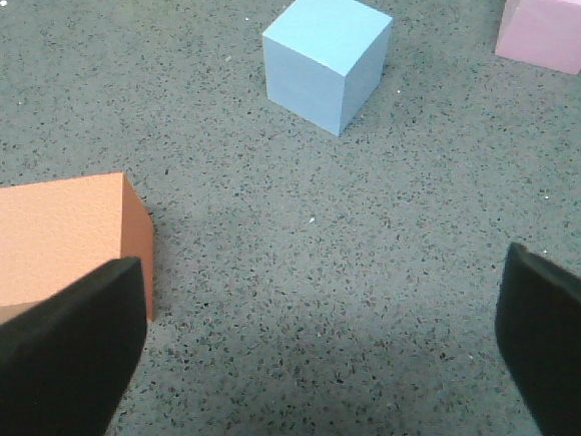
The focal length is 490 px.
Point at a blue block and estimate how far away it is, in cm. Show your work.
Position in the image: (326, 45)
Opposite edges: (292, 110), (352, 0)
Span in pixels = √((352 - 292)² + (110 - 0)²) = 125 px
True span ≈ 8.2 cm
Distance from the camera = focal length × true span / span in pixels = 490 × 8.2 / 125 = 32.1 cm
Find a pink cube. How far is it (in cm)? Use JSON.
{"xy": [564, 2], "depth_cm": 32.7}
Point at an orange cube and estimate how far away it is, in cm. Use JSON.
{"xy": [63, 228], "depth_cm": 22.7}
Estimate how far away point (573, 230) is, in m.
0.305
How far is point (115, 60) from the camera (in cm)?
36.2
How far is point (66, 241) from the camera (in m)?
0.224
